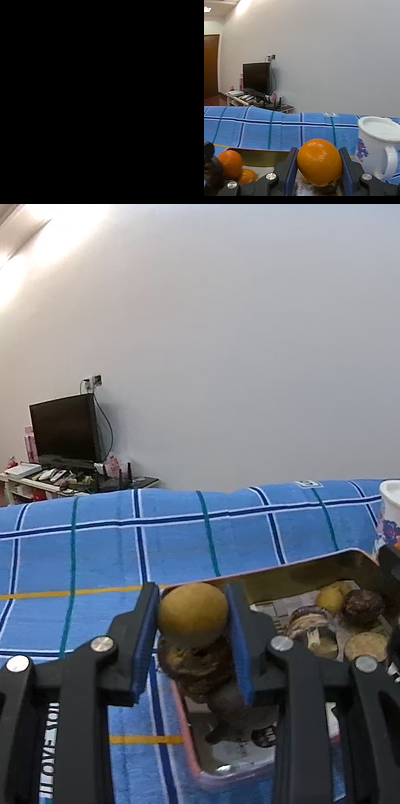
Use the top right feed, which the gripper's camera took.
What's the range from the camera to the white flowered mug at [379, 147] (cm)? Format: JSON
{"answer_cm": 19.9}
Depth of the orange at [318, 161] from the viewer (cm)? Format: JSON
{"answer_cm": 9.1}
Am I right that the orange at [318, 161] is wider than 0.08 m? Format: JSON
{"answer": false}
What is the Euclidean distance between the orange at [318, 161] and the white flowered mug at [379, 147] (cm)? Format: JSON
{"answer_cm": 14.8}
